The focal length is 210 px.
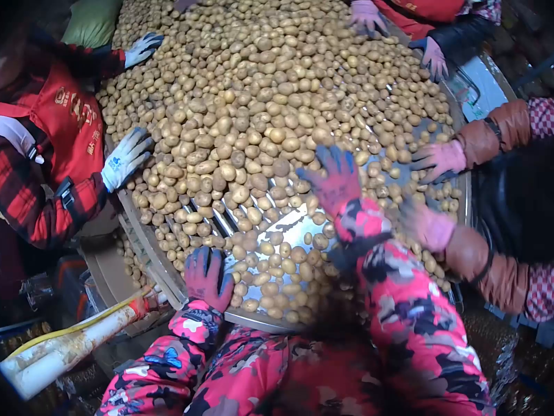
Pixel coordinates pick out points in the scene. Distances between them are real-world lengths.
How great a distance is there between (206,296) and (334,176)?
0.359 metres

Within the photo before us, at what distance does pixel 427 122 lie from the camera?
1.514ft

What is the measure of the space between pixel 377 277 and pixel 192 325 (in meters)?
0.342

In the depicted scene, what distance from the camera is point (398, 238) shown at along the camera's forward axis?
412 mm

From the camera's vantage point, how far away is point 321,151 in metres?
0.417

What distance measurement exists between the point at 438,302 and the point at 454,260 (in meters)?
0.211

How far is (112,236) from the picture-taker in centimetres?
67.2

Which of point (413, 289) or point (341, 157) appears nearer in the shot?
point (413, 289)

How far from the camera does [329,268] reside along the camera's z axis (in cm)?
43.1

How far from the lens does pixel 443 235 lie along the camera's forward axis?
0.373 meters

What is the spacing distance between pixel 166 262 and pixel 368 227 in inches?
17.87

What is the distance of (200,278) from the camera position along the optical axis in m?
0.416

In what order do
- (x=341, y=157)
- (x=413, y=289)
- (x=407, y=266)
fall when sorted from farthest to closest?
(x=341, y=157)
(x=407, y=266)
(x=413, y=289)

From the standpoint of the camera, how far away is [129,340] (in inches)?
21.56

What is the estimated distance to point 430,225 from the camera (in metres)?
0.388

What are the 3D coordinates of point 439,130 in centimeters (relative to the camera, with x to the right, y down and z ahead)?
(47.4, -23.0, 45.8)

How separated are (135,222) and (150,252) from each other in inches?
3.29

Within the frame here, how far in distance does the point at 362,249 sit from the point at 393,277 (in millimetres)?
85

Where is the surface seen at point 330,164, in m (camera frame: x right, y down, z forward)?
(0.107, -0.087, 0.413)

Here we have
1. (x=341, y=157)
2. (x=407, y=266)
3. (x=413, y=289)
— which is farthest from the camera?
(x=341, y=157)

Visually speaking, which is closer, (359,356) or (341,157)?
(359,356)

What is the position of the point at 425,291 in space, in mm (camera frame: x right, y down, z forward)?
(196, 110, 216)
